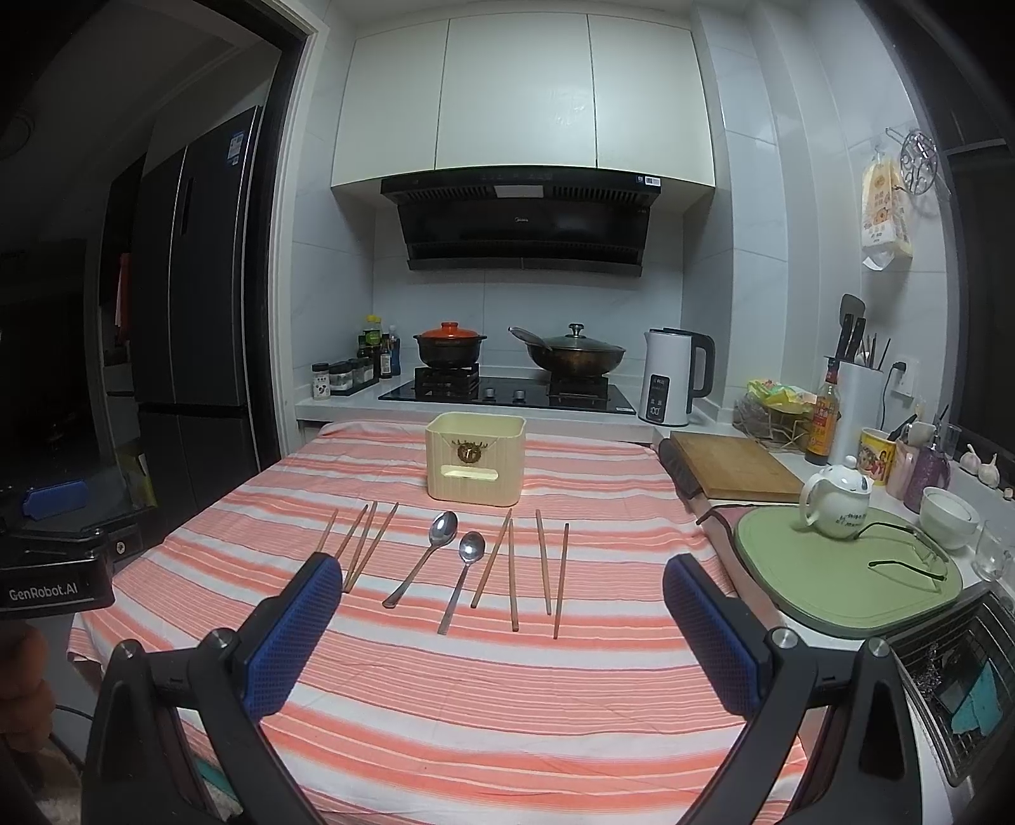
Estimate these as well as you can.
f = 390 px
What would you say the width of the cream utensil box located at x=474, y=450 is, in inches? Roughly 6.5 in.
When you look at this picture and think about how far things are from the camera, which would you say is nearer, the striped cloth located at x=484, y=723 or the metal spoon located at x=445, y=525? I'd say the striped cloth.
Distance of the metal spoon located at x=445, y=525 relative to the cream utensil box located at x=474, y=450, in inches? approx 5.4 in
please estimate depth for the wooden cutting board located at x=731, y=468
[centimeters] Roughly 62.7 cm from the viewpoint.
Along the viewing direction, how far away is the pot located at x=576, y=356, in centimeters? Around 112.0 cm.
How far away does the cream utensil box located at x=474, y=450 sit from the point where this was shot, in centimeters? Estimated at 63.9 cm.
